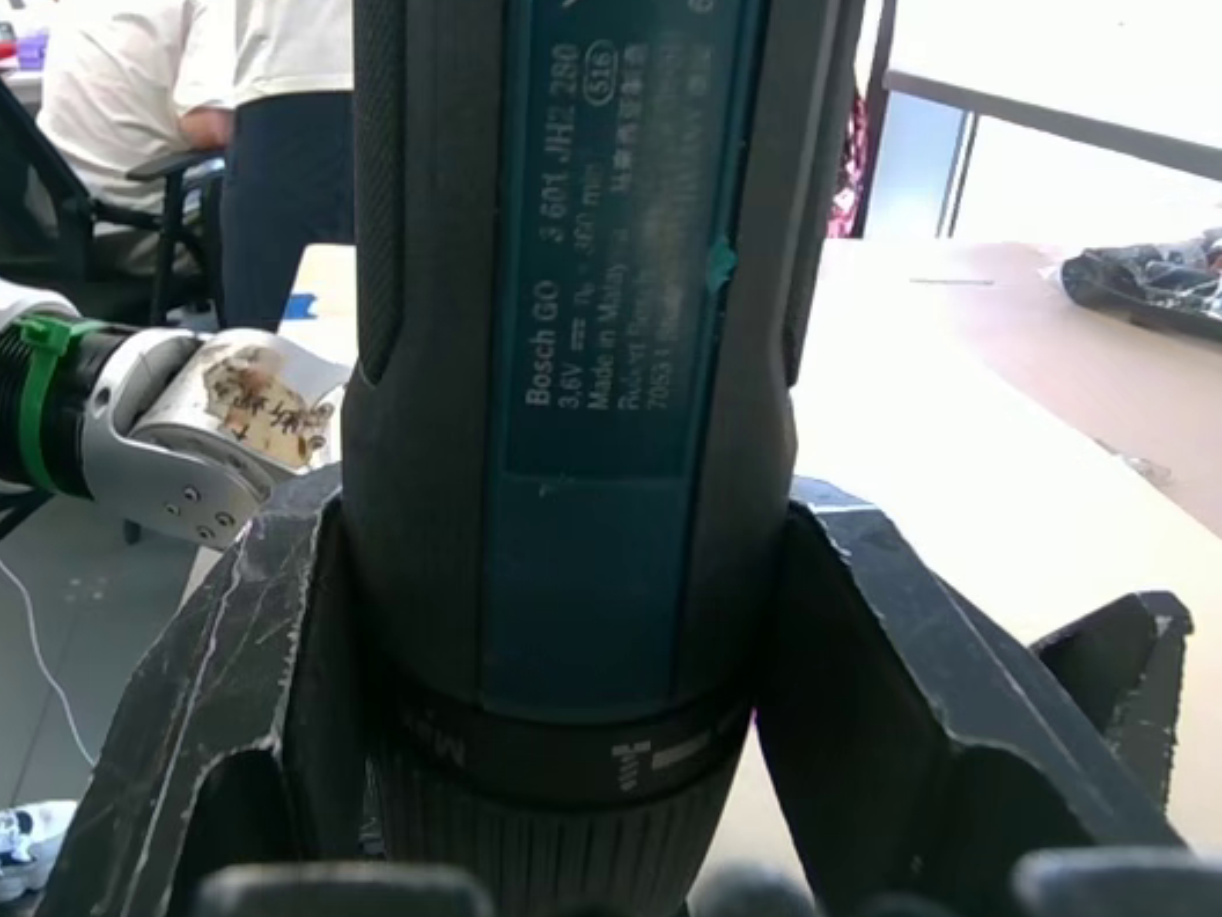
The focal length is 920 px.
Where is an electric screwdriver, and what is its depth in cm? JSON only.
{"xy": [609, 21], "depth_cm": 5.6}
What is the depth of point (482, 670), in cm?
7.1
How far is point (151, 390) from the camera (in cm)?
26.3
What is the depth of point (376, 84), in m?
0.061
